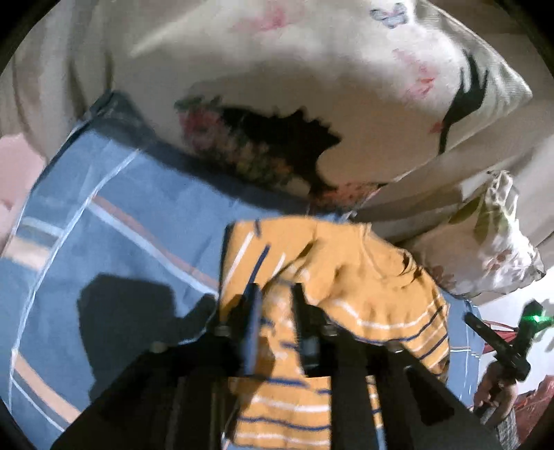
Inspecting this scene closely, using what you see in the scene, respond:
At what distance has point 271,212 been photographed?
0.250 m

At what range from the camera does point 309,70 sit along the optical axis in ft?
0.332

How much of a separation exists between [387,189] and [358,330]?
21.6cm

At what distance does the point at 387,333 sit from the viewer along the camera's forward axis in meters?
0.232

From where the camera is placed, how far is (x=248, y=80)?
116 millimetres

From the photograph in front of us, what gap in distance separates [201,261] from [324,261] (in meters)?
0.136

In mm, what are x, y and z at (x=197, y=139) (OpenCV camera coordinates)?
(-78, -94, 190)

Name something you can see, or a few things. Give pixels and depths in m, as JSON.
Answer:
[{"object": "blue striped bedsheet", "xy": [121, 225], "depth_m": 0.163}, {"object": "cream pillow", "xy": [311, 104], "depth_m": 0.124}, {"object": "small orange sweater", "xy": [364, 295], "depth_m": 0.249}]

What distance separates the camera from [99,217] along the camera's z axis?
0.154 meters

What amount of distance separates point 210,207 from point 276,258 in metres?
0.088

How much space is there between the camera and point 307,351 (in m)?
0.076

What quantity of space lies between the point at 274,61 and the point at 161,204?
0.544ft

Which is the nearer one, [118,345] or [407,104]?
[407,104]

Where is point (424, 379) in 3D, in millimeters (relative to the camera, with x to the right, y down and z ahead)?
(50, 49, 44)

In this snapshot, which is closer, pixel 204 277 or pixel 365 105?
pixel 365 105

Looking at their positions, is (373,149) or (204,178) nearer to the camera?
(373,149)

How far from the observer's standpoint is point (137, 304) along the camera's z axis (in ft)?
0.481

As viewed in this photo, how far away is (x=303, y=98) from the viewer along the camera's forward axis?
0.121 m
